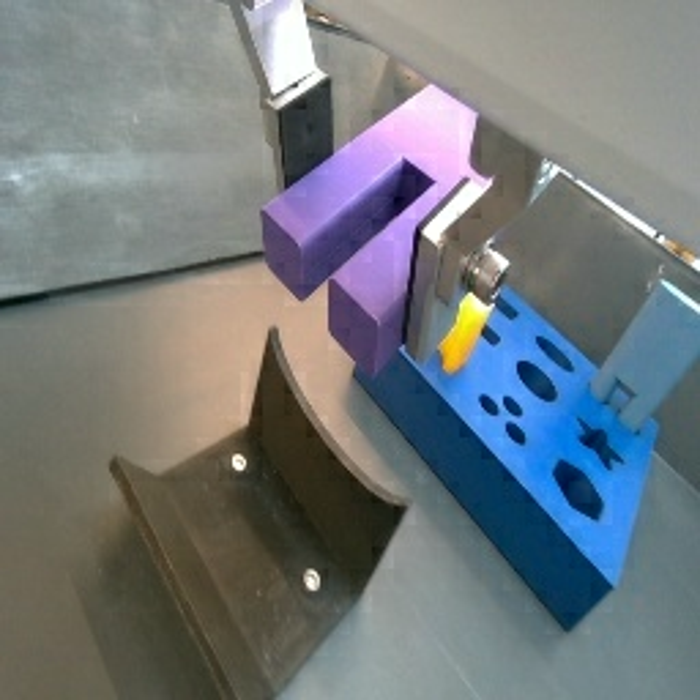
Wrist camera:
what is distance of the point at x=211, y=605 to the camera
Maybe 21.6 cm.
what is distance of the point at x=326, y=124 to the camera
Maybe 15.3 cm.
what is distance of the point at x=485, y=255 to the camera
Maybe 10.9 cm.
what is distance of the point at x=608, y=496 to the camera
Maybe 33.5 cm.
